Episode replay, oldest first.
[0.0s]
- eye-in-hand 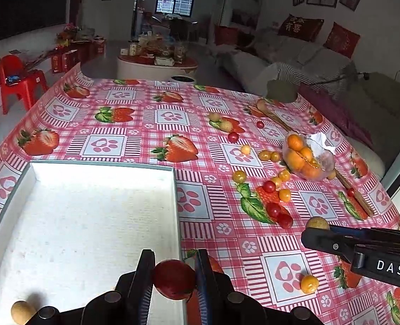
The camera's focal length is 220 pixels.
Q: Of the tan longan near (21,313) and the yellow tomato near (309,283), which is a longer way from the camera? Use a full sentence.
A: Measured from the camera, the farther of the tan longan near (21,313) and the yellow tomato near (309,283) is the yellow tomato.
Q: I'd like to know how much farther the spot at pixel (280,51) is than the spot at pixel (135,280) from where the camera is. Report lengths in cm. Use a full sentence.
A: The spot at pixel (280,51) is more remote from the camera than the spot at pixel (135,280) by 245.7 cm.
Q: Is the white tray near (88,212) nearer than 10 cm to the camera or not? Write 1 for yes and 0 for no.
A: 0
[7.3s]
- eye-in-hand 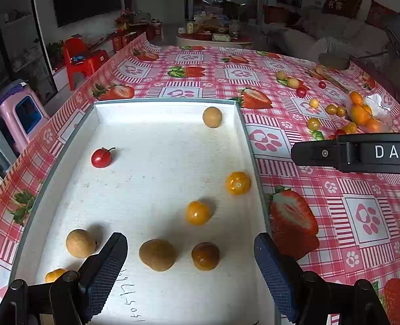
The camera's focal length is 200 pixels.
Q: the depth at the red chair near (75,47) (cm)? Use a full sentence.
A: The red chair near (75,47) lies at roughly 151.7 cm from the camera.
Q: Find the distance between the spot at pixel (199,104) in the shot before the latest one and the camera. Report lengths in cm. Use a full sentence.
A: The distance from the camera to the spot at pixel (199,104) in the shot before the latest one comes out to 57.5 cm.
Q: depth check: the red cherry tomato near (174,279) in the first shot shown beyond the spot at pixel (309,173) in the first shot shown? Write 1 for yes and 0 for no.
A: 0
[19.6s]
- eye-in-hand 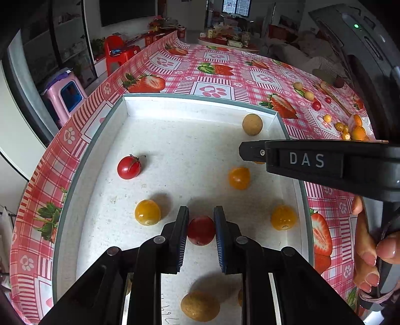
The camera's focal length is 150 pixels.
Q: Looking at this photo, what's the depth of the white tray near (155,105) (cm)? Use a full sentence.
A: In camera coordinates, the white tray near (155,105) has a depth of 17.9 cm.
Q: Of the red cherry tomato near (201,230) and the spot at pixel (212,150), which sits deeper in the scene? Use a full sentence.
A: When the red cherry tomato near (201,230) and the spot at pixel (212,150) are compared by camera distance, the farther is the spot at pixel (212,150).
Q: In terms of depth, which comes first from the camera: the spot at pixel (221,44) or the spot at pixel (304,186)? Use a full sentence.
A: Weighing the spot at pixel (221,44) against the spot at pixel (304,186) for camera distance, the nearer is the spot at pixel (304,186).
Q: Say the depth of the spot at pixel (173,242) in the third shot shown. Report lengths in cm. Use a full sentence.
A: Measured from the camera, the spot at pixel (173,242) in the third shot shown is 7.9 cm away.
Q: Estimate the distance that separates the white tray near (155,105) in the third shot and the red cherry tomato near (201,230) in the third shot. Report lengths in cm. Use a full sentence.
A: The segment joining the white tray near (155,105) in the third shot and the red cherry tomato near (201,230) in the third shot has a length of 15.8 cm.
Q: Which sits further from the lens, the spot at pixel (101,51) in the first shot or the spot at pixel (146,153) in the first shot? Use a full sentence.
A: Of the two, the spot at pixel (146,153) in the first shot and the spot at pixel (101,51) in the first shot, the farther is the spot at pixel (101,51) in the first shot.
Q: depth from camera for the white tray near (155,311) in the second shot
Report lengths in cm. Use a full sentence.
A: Measured from the camera, the white tray near (155,311) in the second shot is 12.0 cm away.
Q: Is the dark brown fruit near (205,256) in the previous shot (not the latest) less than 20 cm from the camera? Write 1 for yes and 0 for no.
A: 1
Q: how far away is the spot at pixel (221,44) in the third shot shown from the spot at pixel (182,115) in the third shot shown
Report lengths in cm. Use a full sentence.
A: The distance from the spot at pixel (182,115) in the third shot shown to the spot at pixel (221,44) in the third shot shown is 160.6 cm.
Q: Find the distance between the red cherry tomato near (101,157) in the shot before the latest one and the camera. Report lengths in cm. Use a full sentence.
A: The distance between the lens and the red cherry tomato near (101,157) in the shot before the latest one is 20.9 cm.
